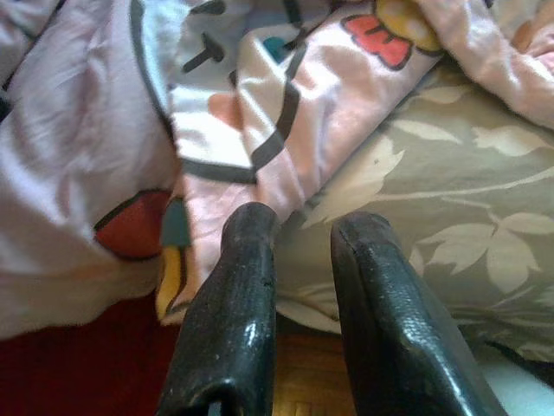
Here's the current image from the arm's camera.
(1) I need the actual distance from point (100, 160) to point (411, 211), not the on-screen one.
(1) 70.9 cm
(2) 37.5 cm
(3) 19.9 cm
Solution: 3
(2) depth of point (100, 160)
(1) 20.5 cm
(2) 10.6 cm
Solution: 1
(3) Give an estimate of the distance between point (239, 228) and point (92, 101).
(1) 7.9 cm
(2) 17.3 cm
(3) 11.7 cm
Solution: 2
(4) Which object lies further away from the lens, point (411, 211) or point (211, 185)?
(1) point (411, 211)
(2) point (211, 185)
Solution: 1
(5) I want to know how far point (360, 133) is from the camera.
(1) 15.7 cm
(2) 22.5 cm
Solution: 2
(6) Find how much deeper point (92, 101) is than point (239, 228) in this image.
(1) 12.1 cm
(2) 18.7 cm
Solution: 1
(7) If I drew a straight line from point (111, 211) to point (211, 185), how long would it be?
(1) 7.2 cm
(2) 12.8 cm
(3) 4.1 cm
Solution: 1
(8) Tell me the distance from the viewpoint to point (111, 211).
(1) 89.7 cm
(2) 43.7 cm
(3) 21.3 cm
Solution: 3
